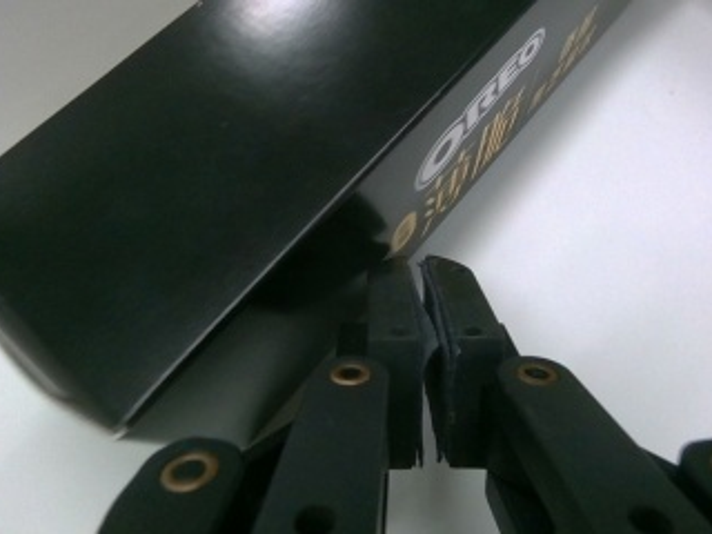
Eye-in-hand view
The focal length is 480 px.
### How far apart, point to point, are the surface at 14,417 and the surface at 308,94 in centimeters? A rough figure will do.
11 centimetres.

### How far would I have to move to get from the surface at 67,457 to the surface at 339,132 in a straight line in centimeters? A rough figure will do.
10 centimetres.

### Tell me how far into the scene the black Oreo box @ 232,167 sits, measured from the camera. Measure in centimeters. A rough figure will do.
8 centimetres.

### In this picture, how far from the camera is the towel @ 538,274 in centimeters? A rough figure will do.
I can't tell, because I don't see any towel.

